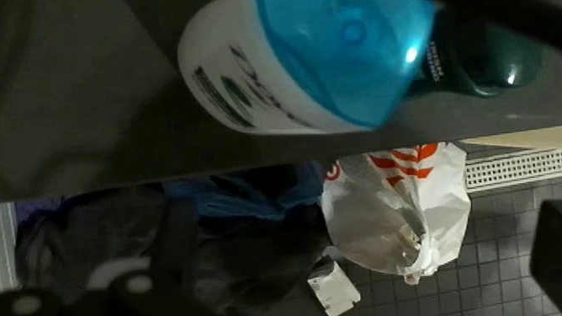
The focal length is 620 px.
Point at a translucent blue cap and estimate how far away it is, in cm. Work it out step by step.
Position in the image: (347, 26)
Edges: (260, 18), (418, 70)
Span in pixels = sqrt((418 - 260)**2 + (70 - 18)**2) = 166 px
Actual span ~ 4.3 cm
Distance from the camera = focal length * actual span / span in pixels = 620 * 4.3 / 166 = 16.1 cm
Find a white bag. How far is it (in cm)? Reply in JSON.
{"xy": [396, 199], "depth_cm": 113.4}
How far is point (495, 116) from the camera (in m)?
0.406
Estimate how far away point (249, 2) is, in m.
0.170
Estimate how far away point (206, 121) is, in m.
0.362
